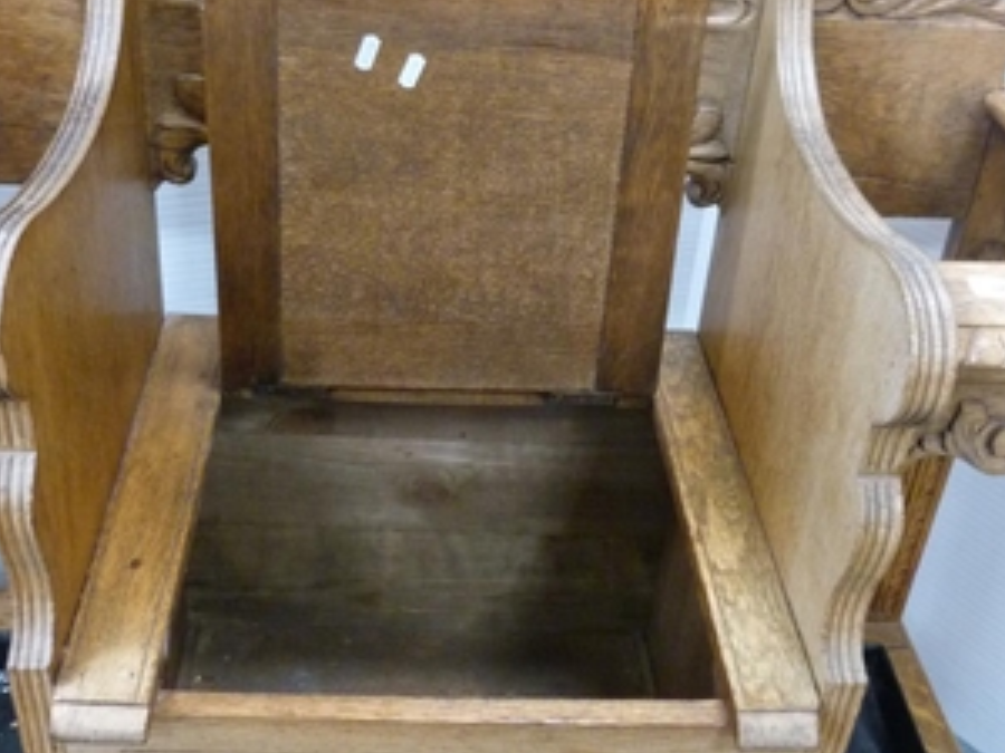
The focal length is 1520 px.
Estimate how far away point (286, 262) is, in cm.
120.2
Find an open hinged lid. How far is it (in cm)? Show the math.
Position in the image: (447, 169)
Edge pixels: (212, 162), (681, 169)
Size in the image = √((681 - 212)² + (169 - 162)²) = 469 px
Actual size ≈ 36.0 cm
Distance = focal length · actual size / size in the image = 1520 · 36.0 / 469 = 116.7 cm
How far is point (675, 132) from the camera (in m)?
1.154
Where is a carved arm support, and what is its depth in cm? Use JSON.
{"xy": [822, 349], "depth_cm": 100.0}
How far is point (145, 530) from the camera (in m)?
1.067
